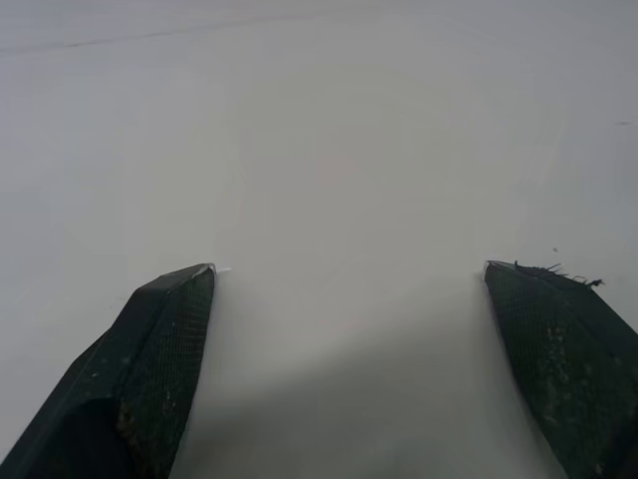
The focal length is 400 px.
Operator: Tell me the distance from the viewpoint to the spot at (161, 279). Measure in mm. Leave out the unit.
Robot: 84
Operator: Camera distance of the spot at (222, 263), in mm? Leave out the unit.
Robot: 111
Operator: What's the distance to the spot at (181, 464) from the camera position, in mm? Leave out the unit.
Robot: 79
